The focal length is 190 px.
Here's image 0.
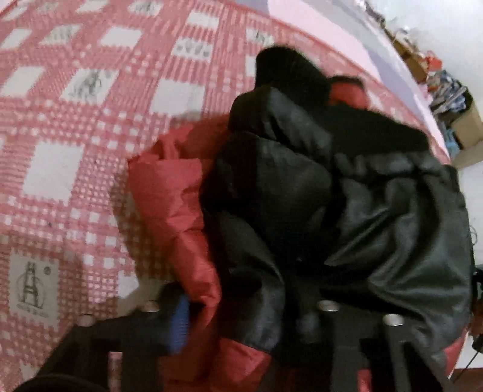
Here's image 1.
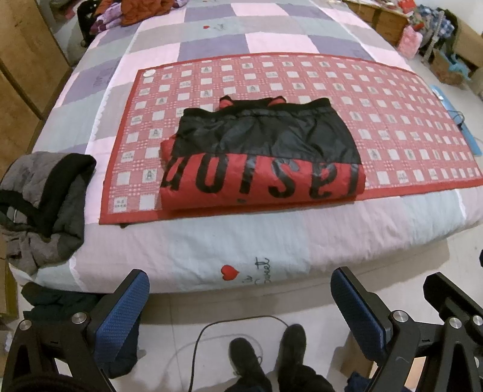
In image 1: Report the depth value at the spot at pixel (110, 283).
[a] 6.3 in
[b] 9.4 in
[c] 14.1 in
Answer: c
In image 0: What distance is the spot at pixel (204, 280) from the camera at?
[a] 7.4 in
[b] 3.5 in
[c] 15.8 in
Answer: b
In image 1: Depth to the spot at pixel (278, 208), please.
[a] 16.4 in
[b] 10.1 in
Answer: a
